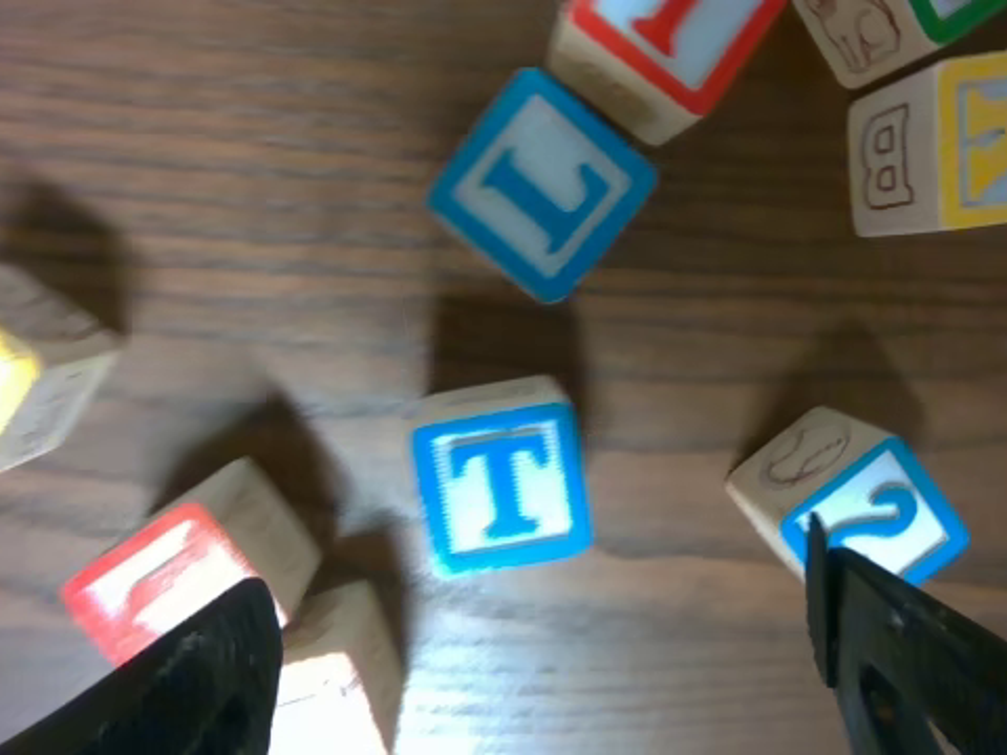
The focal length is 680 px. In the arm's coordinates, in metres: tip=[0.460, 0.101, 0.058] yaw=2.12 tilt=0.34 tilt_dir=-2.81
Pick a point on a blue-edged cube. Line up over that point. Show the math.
Blue-edged cube: pixel (496, 430)
Where the gripper would land: (514, 542)
Gap right in the picture ≈ -0.004 m
Gap up in the picture ≈ 0.021 m
Picture right, in the arm's axes = (cos(yaw), sin(yaw)) = (cos(2.12), sin(2.12)) = (-0.522, 0.853)
Picture up, in the arm's axes = (-sin(yaw), cos(yaw)) = (-0.853, -0.522)
Move = gap right × picture right + gap up × picture up = -0.004 × (-0.522, 0.853) + 0.021 × (-0.853, -0.522) = (-0.016, -0.014) m
Target = tip + move = (0.460, 0.101) + (-0.016, -0.014) = (0.444, 0.087) m
Length of the move = √((-0.016)² + (-0.014)²) = 0.021 m
Already lined up (within 0.02 m)? 0.021 ≥ 0.02, so no
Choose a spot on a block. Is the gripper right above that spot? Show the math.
Block: pixel (546, 181)
Where the gripper would land: (514, 542)
Gap right in the picture ≈ 0.005 m
Gap up in the picture ≈ 0.066 m
Picture right, in the arm's axes = (cos(yaw), sin(yaw)) = (cos(2.12), sin(2.12)) = (-0.522, 0.853)
Picture up, in the arm's axes = (-sin(yaw), cos(yaw)) = (-0.853, -0.522)
Move = gap right × picture right + gap up × picture up = 0.005 × (-0.522, 0.853) + 0.066 × (-0.853, -0.522) = (-0.059, -0.030) m
Target = tip + move = (0.460, 0.101) + (-0.059, -0.030) = (0.401, 0.071) m
Length of the move = √((-0.059)² + (-0.030)²) = 0.066 m
Lined up (within 0.02 m)? 0.066 ≥ 0.02, so no
